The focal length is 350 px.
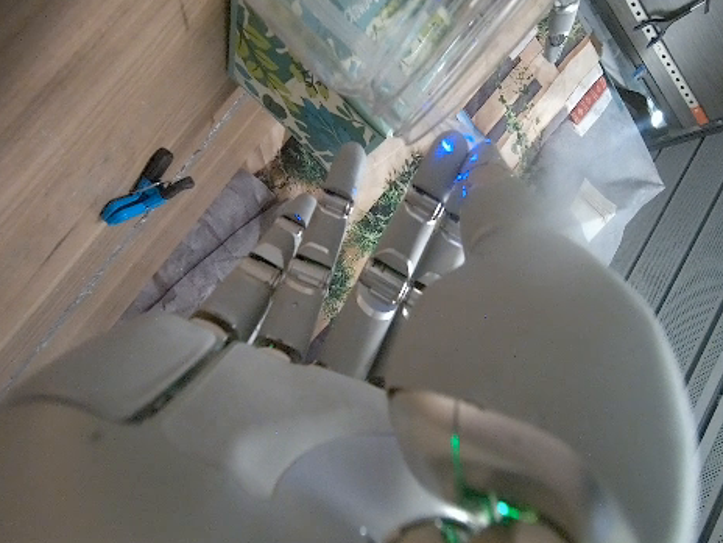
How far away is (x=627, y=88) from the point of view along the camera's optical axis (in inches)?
75.27

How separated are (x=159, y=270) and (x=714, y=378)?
1.707 m

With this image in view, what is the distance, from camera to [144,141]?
262 mm

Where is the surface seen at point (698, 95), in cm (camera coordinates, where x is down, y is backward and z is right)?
(-79.6, -175.0, 166.1)

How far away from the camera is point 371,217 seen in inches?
27.94

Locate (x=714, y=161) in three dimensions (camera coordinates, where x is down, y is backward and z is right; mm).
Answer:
(-495, -1730, 1727)

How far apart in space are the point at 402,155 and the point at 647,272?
1567 millimetres

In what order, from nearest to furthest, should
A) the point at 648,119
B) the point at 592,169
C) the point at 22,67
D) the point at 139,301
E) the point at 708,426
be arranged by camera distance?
the point at 22,67
the point at 139,301
the point at 592,169
the point at 708,426
the point at 648,119

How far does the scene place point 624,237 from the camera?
1.864m

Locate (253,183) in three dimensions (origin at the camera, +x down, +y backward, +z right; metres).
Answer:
(-0.151, -0.651, -0.201)

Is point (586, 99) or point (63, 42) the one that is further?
point (586, 99)

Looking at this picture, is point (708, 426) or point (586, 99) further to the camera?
point (708, 426)

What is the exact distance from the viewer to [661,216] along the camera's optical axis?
5.815ft

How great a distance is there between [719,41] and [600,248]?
145.0cm

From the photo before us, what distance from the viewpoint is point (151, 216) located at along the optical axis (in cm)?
38.6

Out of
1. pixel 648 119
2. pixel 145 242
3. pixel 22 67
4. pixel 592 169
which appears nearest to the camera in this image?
pixel 22 67

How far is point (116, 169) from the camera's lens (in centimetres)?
25.2

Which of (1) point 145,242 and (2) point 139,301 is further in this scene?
(2) point 139,301

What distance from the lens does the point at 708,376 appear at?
1213 mm

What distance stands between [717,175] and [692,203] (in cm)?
15.6

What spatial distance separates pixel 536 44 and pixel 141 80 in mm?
928

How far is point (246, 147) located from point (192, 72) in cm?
32.8

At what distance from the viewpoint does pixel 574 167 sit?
2.918ft
